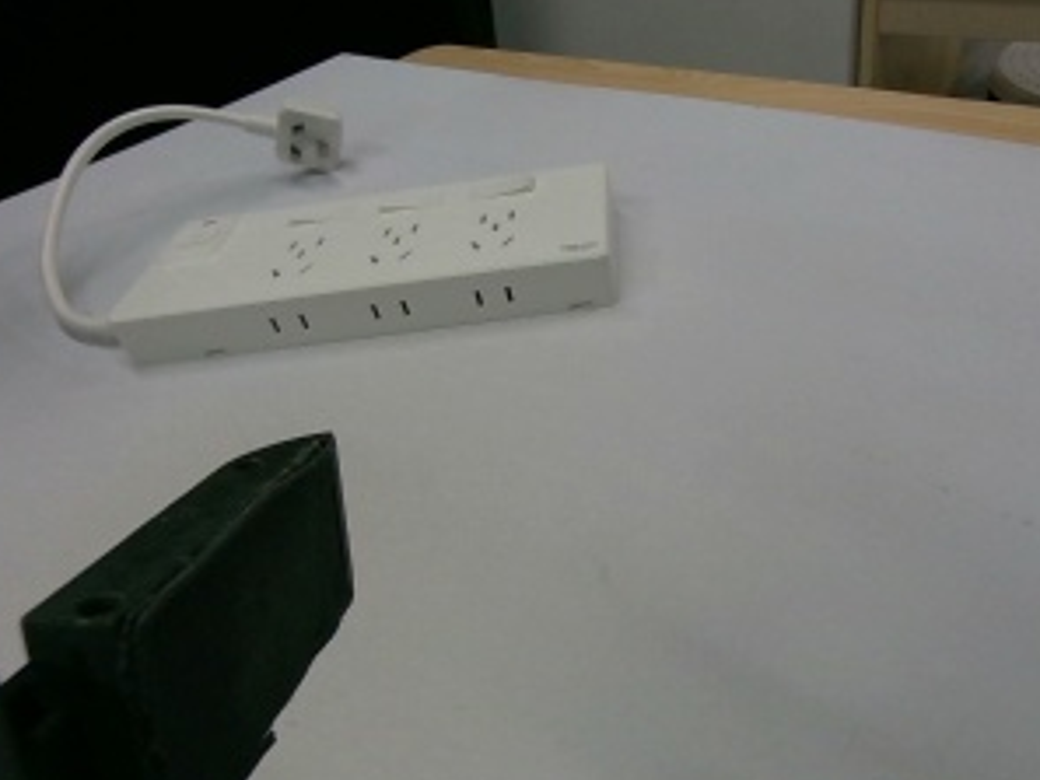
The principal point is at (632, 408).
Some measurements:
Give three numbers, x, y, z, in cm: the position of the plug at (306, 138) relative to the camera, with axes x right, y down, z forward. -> -19.2, -15.9, 44.6
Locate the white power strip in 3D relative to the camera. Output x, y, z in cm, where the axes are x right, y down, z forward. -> -5.9, -6.5, 31.4
